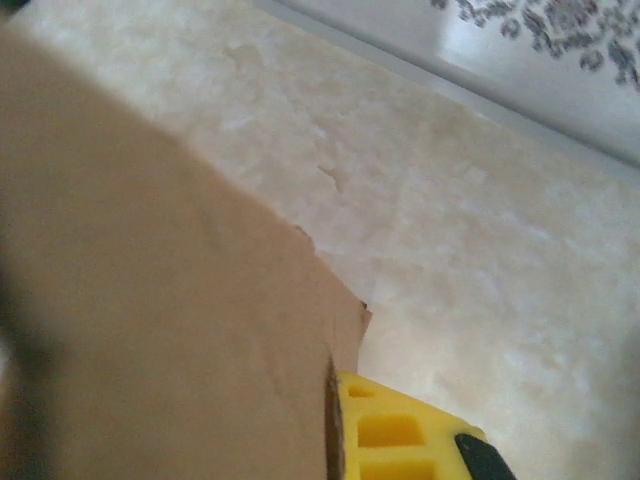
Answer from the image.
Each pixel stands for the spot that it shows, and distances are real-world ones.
How far from the point at x=457, y=209 is the point at x=510, y=445? Answer: approximately 0.148 m
What's the depth to the point at x=531, y=299? Answer: approximately 0.245 m
How far from the point at x=132, y=21 is the point at x=570, y=212? Answer: approximately 0.423 m
How far away from the viewer does the point at x=132, y=21 sit? Answer: approximately 0.382 m
